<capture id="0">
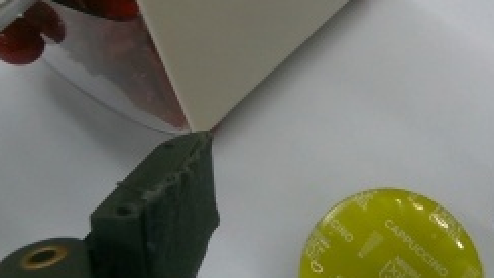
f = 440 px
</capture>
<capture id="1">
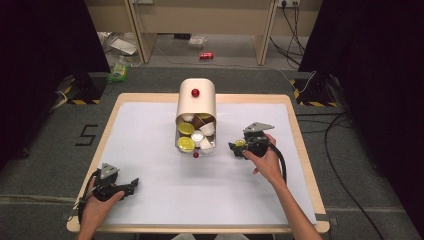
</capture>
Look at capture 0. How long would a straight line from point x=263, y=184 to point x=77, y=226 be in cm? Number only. 7.6
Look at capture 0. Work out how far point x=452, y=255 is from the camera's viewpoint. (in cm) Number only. 11.9
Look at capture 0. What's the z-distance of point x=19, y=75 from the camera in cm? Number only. 24.1
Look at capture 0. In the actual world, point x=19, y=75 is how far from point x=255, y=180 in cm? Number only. 13.9
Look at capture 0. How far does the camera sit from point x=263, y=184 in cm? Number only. 18.6
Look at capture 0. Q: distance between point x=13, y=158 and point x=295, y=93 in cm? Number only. 13.0
